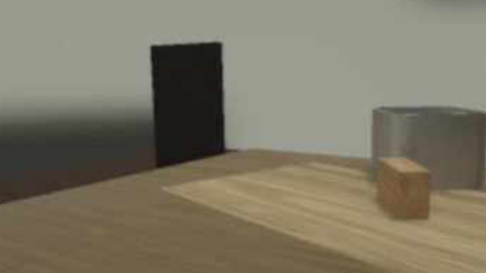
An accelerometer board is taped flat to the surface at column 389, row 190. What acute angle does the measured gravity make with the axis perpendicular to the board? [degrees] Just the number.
90

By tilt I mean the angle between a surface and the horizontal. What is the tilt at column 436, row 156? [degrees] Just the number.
90

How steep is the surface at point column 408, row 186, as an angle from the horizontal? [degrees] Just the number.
90

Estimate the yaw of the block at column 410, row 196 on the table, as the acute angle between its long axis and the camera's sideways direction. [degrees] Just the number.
89

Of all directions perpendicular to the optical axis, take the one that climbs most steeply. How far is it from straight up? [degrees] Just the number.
7

